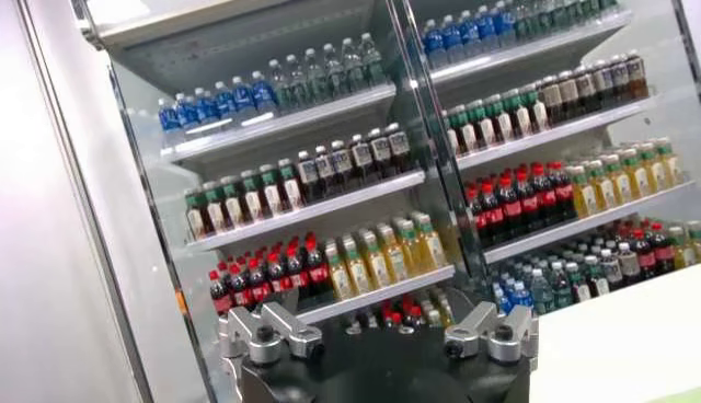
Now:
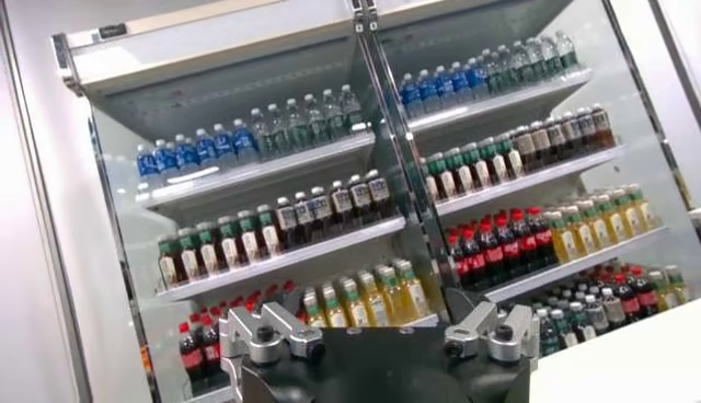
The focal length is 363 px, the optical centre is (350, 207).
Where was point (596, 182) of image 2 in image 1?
[623, 135]
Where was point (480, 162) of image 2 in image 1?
[503, 115]
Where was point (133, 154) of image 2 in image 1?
[154, 109]
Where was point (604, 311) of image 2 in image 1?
[618, 265]
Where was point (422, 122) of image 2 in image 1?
[444, 72]
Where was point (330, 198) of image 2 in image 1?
[350, 152]
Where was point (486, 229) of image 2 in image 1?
[506, 183]
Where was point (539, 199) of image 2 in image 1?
[562, 153]
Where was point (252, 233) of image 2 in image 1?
[274, 187]
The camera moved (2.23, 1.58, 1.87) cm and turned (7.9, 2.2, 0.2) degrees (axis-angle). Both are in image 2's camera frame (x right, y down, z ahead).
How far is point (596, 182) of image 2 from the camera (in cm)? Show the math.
Match in image 1: (623, 135)
Lens distortion: small
Without the rotation = (623, 135) rotated by (-7.9, -2.2, -0.2) degrees = (597, 186)
Disparity in y = 186 - 182 = 4 px, too small to triangulate
Depth by eye ≈ 166.2 cm
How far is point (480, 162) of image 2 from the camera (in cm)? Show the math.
Match in image 1: (503, 115)
Lens distortion: small
Without the rotation = (503, 115) rotated by (-7.9, -2.2, -0.2) degrees = (483, 167)
Disparity in y = 167 - 162 = 5 px, too small to triangulate
Depth by eye ≈ 140.1 cm
